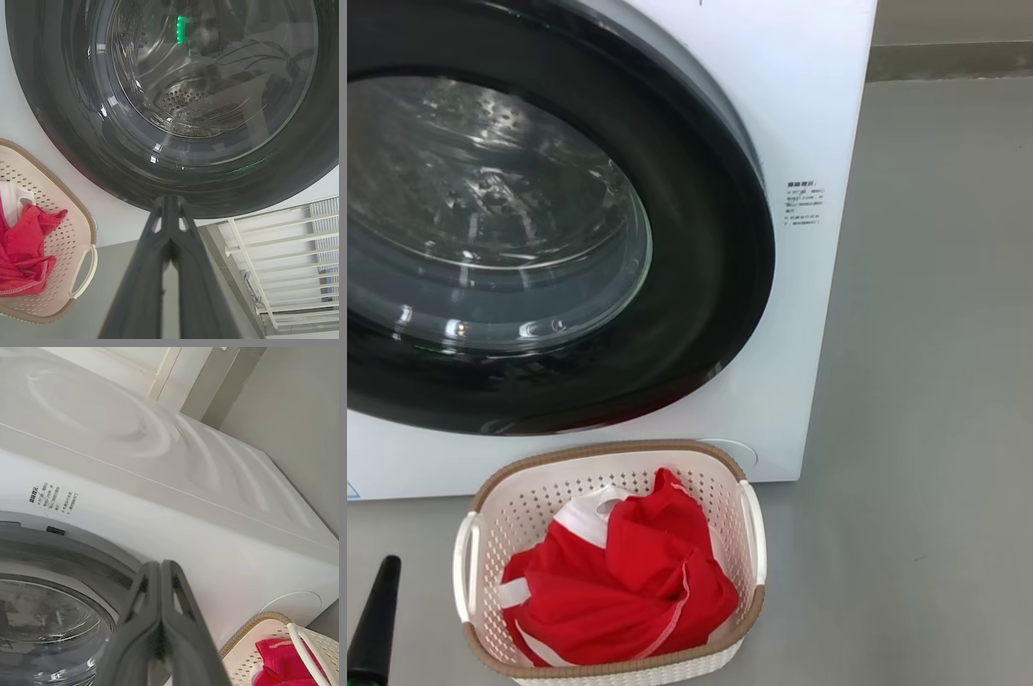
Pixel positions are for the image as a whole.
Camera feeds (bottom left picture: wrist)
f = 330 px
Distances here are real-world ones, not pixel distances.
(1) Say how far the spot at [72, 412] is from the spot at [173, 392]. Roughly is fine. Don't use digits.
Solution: eighty-five centimetres
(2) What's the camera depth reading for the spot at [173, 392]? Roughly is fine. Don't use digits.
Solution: one hundred twenty-four centimetres
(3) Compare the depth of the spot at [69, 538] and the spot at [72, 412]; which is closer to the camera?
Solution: the spot at [69, 538]
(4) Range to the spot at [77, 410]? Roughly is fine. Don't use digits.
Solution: forty-nine centimetres
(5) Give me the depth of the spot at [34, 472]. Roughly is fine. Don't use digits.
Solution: thirty-four centimetres
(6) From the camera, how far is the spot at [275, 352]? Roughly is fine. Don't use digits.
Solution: ninety-nine centimetres
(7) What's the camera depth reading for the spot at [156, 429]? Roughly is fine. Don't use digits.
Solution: fifty-eight centimetres
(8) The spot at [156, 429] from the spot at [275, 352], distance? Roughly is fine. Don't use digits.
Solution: sixty-three centimetres
